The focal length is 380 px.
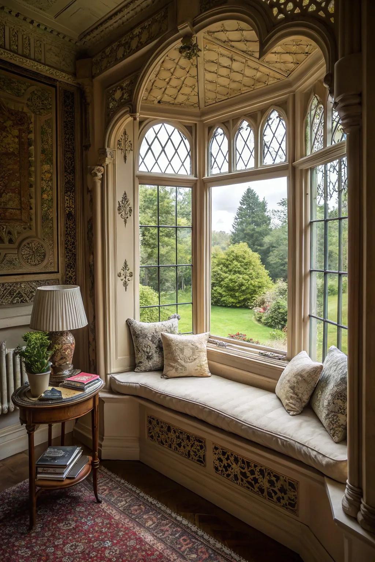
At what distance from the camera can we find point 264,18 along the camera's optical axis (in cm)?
212

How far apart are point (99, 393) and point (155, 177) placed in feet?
6.79

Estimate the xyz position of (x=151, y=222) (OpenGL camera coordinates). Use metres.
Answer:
(-0.35, 0.58, -3.71)

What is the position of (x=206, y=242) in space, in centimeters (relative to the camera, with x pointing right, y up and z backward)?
(19, 39, -381)

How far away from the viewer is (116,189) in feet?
11.2

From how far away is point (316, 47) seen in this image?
2.58 meters

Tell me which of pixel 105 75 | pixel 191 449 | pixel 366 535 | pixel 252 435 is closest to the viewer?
pixel 366 535

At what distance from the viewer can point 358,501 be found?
170 centimetres

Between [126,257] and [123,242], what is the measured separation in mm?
141

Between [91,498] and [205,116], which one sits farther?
[205,116]

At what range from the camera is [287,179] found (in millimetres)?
3150

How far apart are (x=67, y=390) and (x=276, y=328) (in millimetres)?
1778

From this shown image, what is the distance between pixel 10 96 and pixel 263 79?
6.78 ft

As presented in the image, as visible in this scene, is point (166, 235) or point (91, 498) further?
point (166, 235)

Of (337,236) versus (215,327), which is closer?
(337,236)

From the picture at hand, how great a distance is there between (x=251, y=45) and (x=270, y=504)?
3137 mm

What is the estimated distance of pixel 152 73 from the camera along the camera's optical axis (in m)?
3.00

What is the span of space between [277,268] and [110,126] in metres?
1.91

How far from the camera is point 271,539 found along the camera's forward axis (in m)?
2.28

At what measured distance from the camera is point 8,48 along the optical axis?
3006mm

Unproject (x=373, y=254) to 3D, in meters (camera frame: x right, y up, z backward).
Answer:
(0.80, 0.12, -1.62)

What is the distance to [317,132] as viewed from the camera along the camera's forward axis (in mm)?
2826

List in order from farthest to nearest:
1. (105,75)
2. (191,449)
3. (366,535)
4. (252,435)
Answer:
(105,75) → (191,449) → (252,435) → (366,535)
